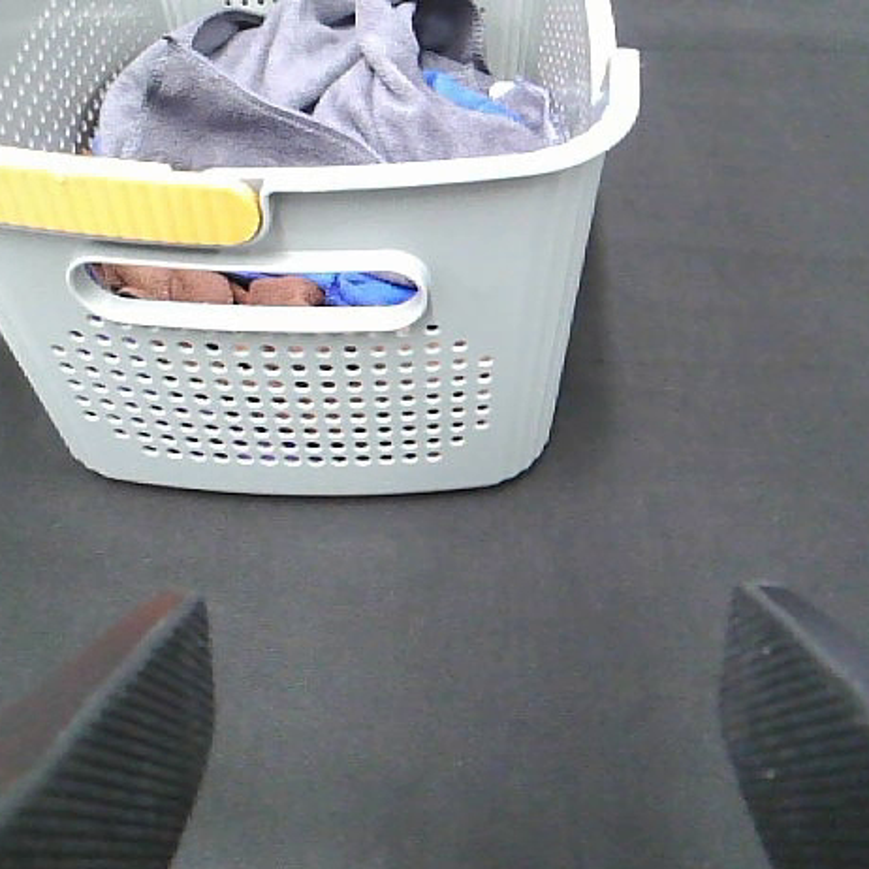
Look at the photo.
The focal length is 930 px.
**Question:** Would a move to the left bring the gripper in line with the grey-lavender towel @ (x=316, y=85)?
**Answer:** Yes

**Question:** In order to align with the yellow handle @ (x=55, y=189), should the arm translate left or right? Reply in plain English.
**Answer:** In the photo, the yellow handle @ (x=55, y=189) is found to the left of the gripper.

**Question:** how far left right up down to get on the bright blue cloth @ (x=465, y=94)
Reply in plain English.
**Answer:** The lateral and vertical move bringing the gripper in line with the bright blue cloth @ (x=465, y=94) is 7 mm right and 53 mm up.

**Question:** Are you pointing at the grey perforated basket @ (x=301, y=388) closely enough that the miss is under 40 mm?
**Answer:** No

**Question:** What is the vertical displacement of the yellow handle @ (x=55, y=189) from the gripper axis in the gripper frame? Reply in plain English.
**Answer:** Seen from the wrist camera, the yellow handle @ (x=55, y=189) sits off the gripper axis vertically, at 36 mm up.

